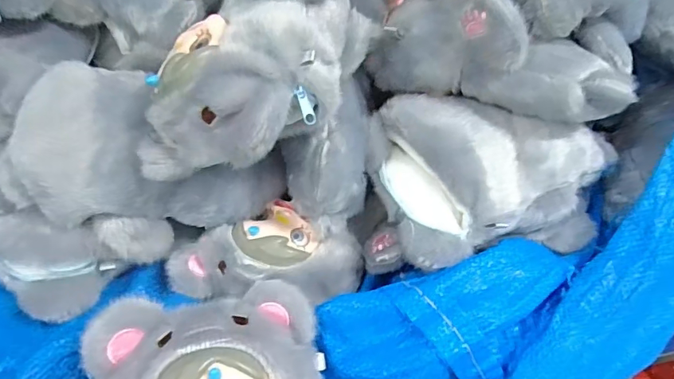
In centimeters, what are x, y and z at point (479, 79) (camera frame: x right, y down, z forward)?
(9.6, -7.5, 32.4)

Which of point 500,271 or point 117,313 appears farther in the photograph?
point 500,271

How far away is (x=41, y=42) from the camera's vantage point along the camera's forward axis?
35.3 centimetres

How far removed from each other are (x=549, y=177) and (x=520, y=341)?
0.111 m

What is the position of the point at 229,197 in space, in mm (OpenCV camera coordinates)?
(-75, 5, 333)

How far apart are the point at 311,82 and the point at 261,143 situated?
1.93 inches

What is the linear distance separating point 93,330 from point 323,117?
0.172 metres

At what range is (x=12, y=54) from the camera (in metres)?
0.341

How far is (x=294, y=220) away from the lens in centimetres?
34.7

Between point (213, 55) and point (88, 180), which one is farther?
point (88, 180)

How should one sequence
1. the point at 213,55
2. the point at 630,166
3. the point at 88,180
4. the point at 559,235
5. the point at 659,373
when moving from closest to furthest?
the point at 213,55 → the point at 88,180 → the point at 559,235 → the point at 630,166 → the point at 659,373

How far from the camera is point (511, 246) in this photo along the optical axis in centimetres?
31.7

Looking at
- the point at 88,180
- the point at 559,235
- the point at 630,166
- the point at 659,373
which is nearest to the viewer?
the point at 88,180

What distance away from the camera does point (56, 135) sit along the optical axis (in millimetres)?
303

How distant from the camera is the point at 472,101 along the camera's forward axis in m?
0.345

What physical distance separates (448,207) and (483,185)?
2.8 cm

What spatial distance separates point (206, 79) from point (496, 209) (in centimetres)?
19.6

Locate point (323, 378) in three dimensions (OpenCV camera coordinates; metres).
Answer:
(-0.008, 0.115, 0.292)

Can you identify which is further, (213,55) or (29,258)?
(29,258)

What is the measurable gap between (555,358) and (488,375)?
42 mm

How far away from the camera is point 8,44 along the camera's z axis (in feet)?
1.126

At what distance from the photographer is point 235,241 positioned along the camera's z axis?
33.3 centimetres

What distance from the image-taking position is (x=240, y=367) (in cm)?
25.0
